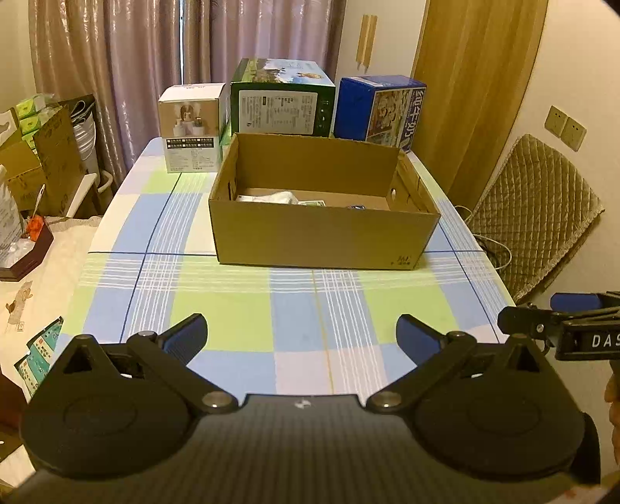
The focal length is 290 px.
### does the spot at (x=111, y=109) sit closer to the lens than the spot at (x=236, y=174) does
no

### Distance of the spot at (x=72, y=219) from the lens? Give it in cm.
84.6

### Roughly how far is the spot at (x=455, y=169) from the spot at (x=529, y=368) in the actual scene? Give it in cm.
107.7

